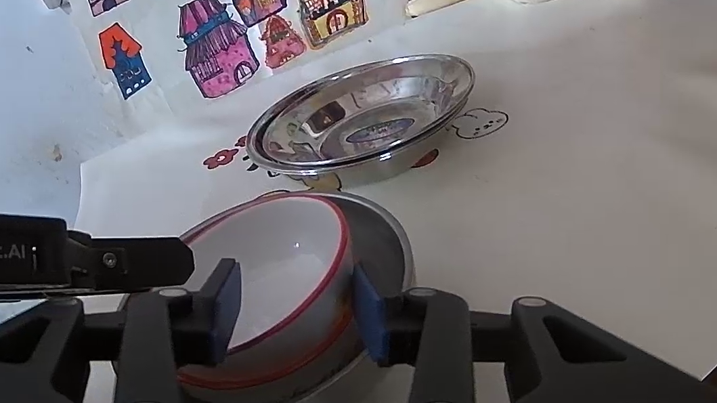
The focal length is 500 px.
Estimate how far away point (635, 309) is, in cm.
16.2
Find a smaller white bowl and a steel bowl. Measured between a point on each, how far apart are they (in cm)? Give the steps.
Smaller white bowl: pixel (289, 242), depth ≈ 18.1 cm
Steel bowl: pixel (364, 123), depth ≈ 38.1 cm
Offset in the image plane ≈ 7.7 cm
Depth offset = 38.1 − 18.1 = 20.0 cm
Total distance = √(offset in the image plane² + depth offset²) = √(7.7² + 20.0²) = 21.4 cm
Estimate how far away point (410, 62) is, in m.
0.40
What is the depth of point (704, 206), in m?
0.18
